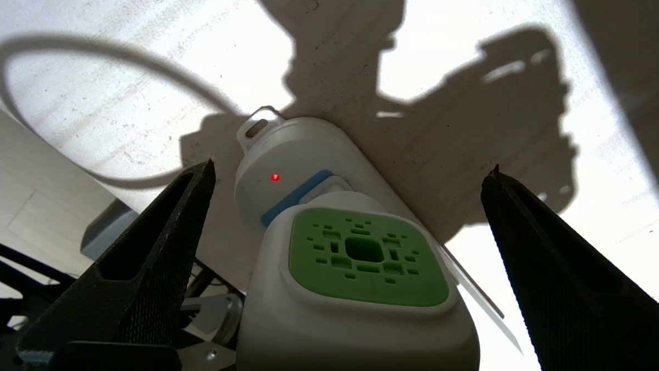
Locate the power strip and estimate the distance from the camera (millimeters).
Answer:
(288, 154), 133 millimeters

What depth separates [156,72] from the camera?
0.141m

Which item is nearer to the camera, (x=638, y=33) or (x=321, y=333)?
(x=321, y=333)

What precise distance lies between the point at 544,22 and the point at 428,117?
2.08 inches

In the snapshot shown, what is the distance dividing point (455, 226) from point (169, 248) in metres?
0.138

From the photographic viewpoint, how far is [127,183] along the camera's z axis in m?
0.168

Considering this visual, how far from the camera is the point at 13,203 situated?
3.359 ft

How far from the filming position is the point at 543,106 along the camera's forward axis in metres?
0.150

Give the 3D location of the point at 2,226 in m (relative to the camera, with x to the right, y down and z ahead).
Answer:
(-1.009, 0.125, 1.065)

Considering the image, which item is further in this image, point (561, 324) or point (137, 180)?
point (137, 180)

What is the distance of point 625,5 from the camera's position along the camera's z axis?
0.442ft

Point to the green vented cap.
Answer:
(365, 264)

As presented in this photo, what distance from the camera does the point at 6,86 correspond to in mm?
143

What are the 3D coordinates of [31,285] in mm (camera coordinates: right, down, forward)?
(-259, 87, 299)

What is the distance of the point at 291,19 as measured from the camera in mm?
132

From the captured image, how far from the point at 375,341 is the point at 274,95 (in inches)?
4.20

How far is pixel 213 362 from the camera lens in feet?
1.250

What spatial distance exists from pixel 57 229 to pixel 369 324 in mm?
1312
